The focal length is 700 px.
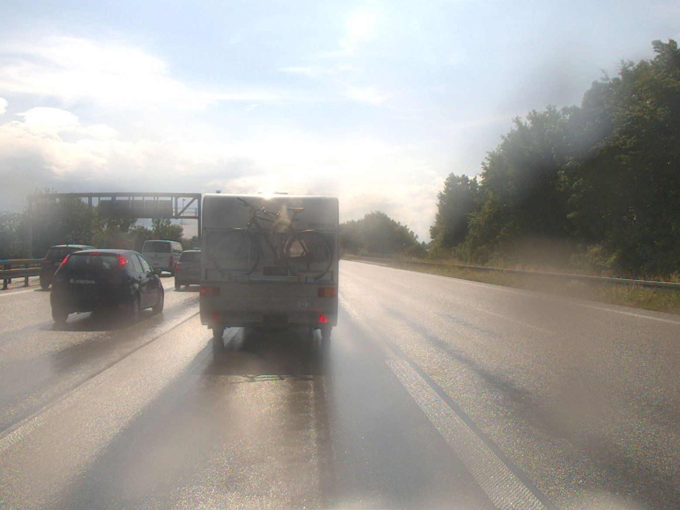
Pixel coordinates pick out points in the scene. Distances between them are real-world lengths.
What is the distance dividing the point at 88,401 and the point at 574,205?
34.0 metres

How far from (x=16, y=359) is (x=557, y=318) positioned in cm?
1185

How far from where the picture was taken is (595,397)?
24.7 feet

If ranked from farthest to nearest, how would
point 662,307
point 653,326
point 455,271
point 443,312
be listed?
point 455,271, point 662,307, point 443,312, point 653,326

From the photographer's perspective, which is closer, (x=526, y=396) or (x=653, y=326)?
(x=526, y=396)

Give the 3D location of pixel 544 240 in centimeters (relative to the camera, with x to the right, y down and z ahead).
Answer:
(1198, -80, 4150)

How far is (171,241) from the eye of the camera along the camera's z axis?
3976 cm

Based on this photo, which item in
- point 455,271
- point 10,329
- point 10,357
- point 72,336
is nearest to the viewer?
point 10,357

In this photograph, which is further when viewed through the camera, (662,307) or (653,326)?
(662,307)

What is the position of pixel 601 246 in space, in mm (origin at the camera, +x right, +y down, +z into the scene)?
(12253, -380, 33265)

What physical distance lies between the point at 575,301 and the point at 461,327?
33.8 feet

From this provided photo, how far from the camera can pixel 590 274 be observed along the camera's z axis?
3247 cm

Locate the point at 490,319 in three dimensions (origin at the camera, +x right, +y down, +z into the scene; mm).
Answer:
(3448, 1410, 16257)

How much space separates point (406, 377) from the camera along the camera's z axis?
8638 mm

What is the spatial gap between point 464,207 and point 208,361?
5820cm

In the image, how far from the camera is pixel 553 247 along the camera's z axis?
40427 millimetres

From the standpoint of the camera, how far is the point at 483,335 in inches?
521

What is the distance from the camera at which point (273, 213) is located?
34.5 feet

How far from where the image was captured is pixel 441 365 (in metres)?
9.62

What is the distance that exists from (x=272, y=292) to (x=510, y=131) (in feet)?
122

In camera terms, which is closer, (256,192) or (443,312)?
(256,192)

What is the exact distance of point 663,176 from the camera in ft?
89.8

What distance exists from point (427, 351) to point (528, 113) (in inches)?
1421
